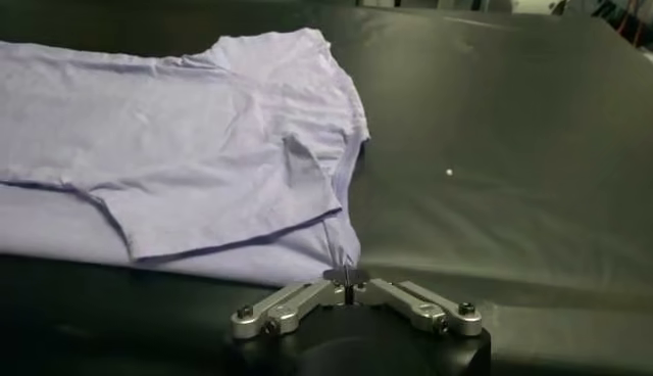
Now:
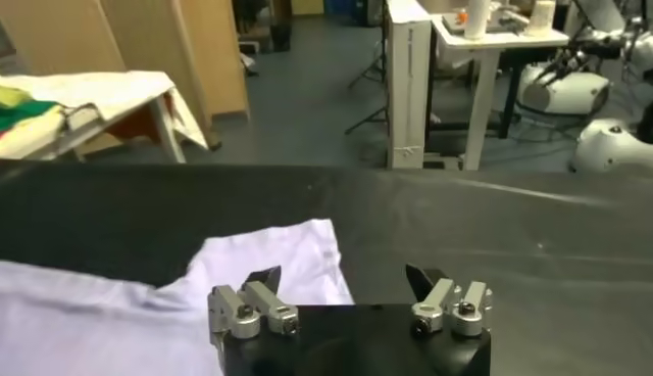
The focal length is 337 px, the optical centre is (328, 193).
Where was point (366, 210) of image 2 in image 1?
[345, 28]
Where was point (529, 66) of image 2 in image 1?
out of view
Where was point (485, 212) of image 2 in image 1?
[435, 30]
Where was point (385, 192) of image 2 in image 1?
[360, 18]
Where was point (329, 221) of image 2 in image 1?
[318, 31]
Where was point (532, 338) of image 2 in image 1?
[456, 86]
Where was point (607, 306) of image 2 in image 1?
[506, 73]
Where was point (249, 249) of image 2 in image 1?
[255, 45]
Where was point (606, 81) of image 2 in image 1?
out of view
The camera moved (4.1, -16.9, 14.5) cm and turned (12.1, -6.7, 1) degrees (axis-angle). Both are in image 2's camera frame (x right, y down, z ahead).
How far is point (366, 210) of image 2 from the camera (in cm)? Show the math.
Same point in image 1: (345, 28)
Lens distortion: small
With the camera's turn undone = (345, 28) rotated by (-12.1, 6.7, -1) degrees = (380, 107)
Shift in y = 107 - 210 = -103 px
Pixels from centre = 107 - 193 = -86 px
Depth = (focal length · move down - pixels from centre · move ahead) / shift = (337 · (-16.9) - (-86) · 14.5) / (-103) = (-5695.3 - (-1247)) / (-103) = -4448.3 / (-103) = 43.2 cm
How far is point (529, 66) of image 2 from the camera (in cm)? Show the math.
Same point in image 1: out of view, so can't triangulate
Depth ≈ 242.3 cm
